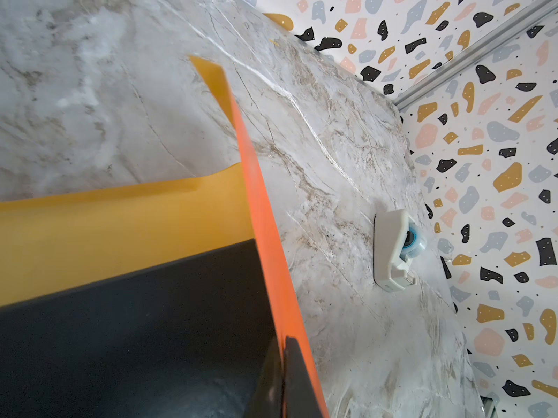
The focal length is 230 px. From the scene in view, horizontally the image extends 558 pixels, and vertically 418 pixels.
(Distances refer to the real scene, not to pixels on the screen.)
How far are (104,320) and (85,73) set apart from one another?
186 millimetres

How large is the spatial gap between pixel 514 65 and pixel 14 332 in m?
0.797

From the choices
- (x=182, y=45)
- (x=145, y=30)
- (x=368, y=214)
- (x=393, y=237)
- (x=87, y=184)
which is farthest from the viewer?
(x=368, y=214)

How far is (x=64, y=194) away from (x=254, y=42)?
0.281 meters

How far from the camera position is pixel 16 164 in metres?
0.151

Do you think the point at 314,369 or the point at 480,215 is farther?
the point at 480,215

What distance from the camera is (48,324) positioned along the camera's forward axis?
0.087m

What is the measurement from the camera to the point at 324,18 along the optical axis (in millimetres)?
417

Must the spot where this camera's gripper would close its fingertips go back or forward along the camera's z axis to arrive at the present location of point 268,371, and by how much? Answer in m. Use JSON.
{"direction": "back", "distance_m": 0.021}

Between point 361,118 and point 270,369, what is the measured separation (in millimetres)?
480

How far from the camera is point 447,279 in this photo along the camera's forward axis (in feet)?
1.896

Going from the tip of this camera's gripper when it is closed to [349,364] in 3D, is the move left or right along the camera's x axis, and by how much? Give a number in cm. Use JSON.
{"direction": "right", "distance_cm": 8.2}

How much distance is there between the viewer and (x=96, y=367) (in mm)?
90

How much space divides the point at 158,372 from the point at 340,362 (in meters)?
0.229

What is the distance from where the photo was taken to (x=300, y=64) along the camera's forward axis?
1.250 feet

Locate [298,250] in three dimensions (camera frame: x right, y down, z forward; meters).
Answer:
(0.023, 0.046, 0.271)

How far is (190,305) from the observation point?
116mm

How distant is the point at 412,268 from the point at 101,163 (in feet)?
1.585

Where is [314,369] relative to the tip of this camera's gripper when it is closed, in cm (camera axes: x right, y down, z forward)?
(3.3, 10.1, 14.1)

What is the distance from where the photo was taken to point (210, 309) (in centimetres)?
12.1

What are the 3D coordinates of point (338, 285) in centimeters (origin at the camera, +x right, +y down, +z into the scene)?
(7.8, 9.3, 29.8)

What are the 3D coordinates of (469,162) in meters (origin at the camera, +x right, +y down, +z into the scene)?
(0.458, -0.104, 0.549)

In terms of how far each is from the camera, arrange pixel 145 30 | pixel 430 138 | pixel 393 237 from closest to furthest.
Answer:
1. pixel 145 30
2. pixel 393 237
3. pixel 430 138

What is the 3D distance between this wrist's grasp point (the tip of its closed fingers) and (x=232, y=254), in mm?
60

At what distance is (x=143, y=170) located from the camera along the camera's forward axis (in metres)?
0.194

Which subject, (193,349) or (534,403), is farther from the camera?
(534,403)

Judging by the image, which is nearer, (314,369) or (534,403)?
(314,369)
